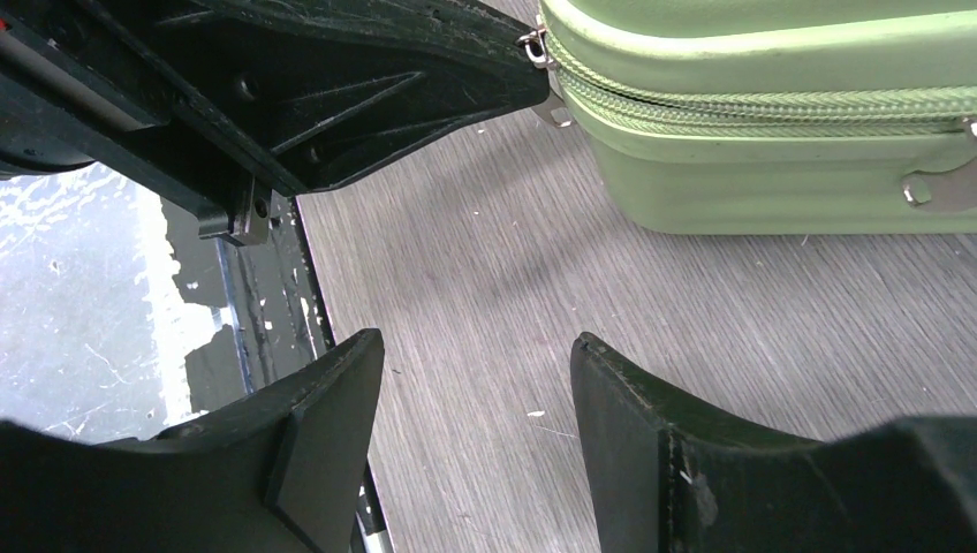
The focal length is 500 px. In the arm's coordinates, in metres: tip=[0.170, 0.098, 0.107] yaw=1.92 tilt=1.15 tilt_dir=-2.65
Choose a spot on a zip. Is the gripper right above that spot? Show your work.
Zip: at (917, 112)
Where the gripper would land: (542, 369)
Offset right in the image ≈ 0.103 m
Offset up in the image ≈ 0.035 m
Image right, in the arm's axes = (cos(yaw), sin(yaw)) = (cos(1.92), sin(1.92)) = (-0.342, 0.940)
Image up, in the arm's axes = (-sin(yaw), cos(yaw)) = (-0.940, -0.342)
Move = offset right × image right + offset up × image up = 0.103 × (-0.342, 0.940) + 0.035 × (-0.940, -0.342) = (-0.068, 0.085) m
New position = tip + move = (0.170, 0.098) + (-0.068, 0.085) = (0.102, 0.183) m
Length of the move = √((-0.068)² + 0.085²) = 0.109 m
Lined up (within 0.02 m)? 0.109 ≥ 0.02, so no
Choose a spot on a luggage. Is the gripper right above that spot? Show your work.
Luggage: at (771, 114)
Where the gripper would land: (542, 369)
Offset right in the image ≈ 0.079 m
Offset up in the image ≈ 0.041 m
Image right, in the arm's axes = (cos(yaw), sin(yaw)) = (cos(1.92), sin(1.92)) = (-0.342, 0.940)
Image up, in the arm's axes = (-sin(yaw), cos(yaw)) = (-0.940, -0.342)
Move = offset right × image right + offset up × image up = 0.079 × (-0.342, 0.940) + 0.041 × (-0.940, -0.342) = (-0.066, 0.060) m
New position = tip + move = (0.170, 0.098) + (-0.066, 0.060) = (0.104, 0.158) m
Length of the move = √((-0.066)² + 0.060²) = 0.089 m
Lined up (within 0.02 m)? 0.089 ≥ 0.02, so no
